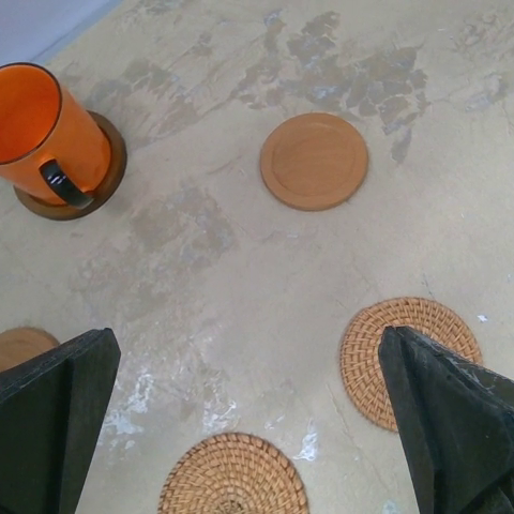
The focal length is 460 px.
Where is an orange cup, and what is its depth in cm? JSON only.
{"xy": [26, 133], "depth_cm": 39.4}
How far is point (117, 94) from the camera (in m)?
0.446
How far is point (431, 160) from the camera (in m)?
0.377
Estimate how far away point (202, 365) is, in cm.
35.7
